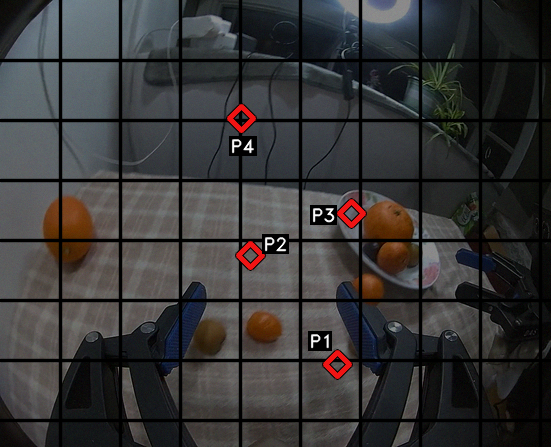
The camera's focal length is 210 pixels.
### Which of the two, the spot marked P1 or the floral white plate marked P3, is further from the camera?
the floral white plate marked P3

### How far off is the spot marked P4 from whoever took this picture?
39.7 centimeters

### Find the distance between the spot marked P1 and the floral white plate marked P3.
19.8 centimeters

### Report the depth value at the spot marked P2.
21.8 centimeters

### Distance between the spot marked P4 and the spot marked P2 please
31.7 centimeters

